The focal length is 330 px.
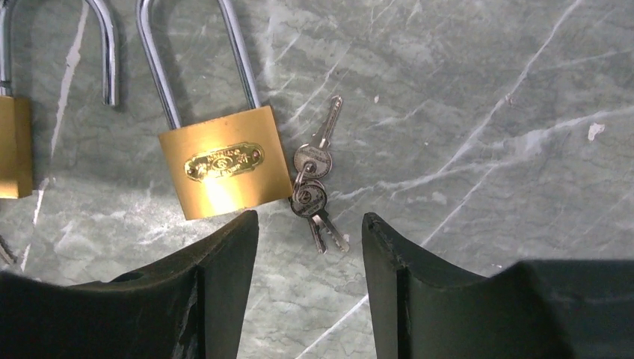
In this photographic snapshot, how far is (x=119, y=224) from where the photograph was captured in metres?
0.18

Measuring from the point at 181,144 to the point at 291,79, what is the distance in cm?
6.2

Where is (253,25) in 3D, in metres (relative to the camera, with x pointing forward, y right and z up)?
(0.156, -0.034, 0.074)

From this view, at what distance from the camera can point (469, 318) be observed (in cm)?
4.6

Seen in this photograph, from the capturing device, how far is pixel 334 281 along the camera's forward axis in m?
0.18

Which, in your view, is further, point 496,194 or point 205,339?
point 496,194

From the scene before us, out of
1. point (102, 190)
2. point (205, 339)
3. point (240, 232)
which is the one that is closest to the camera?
point (205, 339)

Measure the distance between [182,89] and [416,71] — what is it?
0.383 ft

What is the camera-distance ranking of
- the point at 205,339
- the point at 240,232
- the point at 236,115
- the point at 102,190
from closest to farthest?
the point at 205,339 → the point at 240,232 → the point at 236,115 → the point at 102,190

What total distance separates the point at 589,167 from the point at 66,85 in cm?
27.4

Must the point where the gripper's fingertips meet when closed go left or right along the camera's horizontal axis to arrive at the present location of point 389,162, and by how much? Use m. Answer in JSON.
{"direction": "right", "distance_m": 0.041}

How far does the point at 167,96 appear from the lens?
16.0 centimetres

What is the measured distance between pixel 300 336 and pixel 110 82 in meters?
0.17

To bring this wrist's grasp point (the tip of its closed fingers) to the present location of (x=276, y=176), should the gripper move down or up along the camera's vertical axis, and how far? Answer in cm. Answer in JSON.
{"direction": "up", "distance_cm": 1.9}

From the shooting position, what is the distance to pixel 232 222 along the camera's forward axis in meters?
0.12

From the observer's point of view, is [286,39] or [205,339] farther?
[286,39]

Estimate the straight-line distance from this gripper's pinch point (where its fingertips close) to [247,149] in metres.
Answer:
0.04

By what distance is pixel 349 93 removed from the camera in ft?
0.53

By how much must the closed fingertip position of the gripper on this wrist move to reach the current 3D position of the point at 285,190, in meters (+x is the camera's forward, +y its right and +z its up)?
(0.009, -0.013, 0.013)

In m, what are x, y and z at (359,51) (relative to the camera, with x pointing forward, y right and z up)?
(0.159, 0.018, 0.062)

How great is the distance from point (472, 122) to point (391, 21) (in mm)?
65

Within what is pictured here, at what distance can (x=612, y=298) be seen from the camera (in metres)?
0.03

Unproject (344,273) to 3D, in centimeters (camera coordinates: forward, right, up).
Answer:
(18.2, 1.2, -5.3)

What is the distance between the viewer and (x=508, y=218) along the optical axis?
17.6 cm

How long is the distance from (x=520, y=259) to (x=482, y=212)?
0.123 ft

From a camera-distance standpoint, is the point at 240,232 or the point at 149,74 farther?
the point at 149,74

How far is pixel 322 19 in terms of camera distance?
0.511ft
